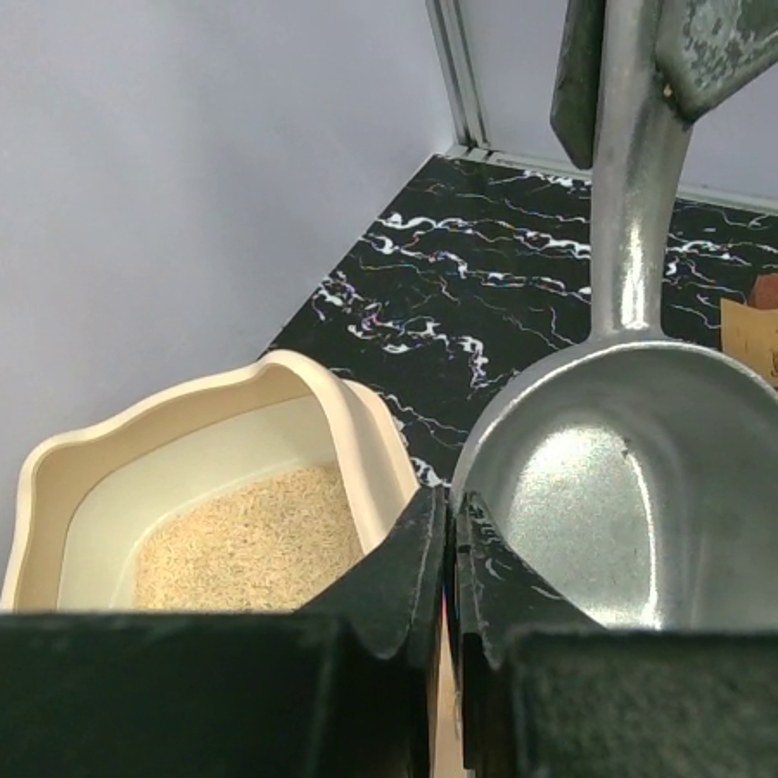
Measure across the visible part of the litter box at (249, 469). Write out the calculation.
Real size ≈ 26.3 cm
Opposite edges: (16, 524), (398, 434)
Size in pixels = √((398 − 16)² + (524 − 434)²) = 392 px
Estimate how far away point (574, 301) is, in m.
0.642
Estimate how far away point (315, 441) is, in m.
0.571
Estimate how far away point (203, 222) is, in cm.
58.7
